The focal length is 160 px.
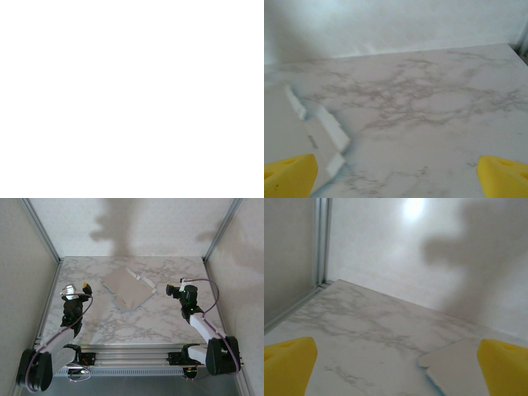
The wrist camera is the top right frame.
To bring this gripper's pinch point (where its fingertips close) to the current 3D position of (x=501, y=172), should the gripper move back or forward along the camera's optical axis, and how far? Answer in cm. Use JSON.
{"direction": "back", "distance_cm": 2.0}

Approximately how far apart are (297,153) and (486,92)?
395 millimetres

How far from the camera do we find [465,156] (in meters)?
0.260

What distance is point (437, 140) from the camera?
11.12 inches

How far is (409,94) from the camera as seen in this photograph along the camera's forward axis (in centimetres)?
36.7

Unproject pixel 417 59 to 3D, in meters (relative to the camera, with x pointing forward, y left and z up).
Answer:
(0.456, -0.061, 0.114)

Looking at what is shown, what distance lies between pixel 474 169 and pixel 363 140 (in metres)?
0.191

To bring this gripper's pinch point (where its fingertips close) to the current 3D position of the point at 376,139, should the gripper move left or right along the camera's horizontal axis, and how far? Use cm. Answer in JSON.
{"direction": "left", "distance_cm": 3.6}

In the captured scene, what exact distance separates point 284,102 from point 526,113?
0.524 m

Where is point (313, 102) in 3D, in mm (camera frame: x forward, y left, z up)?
(385, 197, -4)

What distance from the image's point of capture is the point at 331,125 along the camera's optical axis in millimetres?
328

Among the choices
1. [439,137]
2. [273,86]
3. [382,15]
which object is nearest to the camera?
[439,137]

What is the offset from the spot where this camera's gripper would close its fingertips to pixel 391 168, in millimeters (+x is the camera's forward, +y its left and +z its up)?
(166, 8, -73)

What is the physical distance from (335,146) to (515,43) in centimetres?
54.0

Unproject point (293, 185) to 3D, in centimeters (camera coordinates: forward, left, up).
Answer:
(7.5, 4.8, -3.9)

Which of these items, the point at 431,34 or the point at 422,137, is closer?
the point at 422,137

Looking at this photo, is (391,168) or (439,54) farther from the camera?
(439,54)

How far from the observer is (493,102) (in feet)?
1.070

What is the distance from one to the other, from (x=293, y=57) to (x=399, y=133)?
0.443m

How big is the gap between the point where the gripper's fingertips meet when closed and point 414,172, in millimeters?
177

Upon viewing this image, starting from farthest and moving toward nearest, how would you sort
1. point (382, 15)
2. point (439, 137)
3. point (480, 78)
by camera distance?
point (382, 15), point (480, 78), point (439, 137)

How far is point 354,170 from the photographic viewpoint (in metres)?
0.263

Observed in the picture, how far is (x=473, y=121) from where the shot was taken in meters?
0.301

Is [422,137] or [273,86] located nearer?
[422,137]

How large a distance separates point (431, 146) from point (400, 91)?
0.150 metres

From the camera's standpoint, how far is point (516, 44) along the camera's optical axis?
18.02 inches

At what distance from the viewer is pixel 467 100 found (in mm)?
337
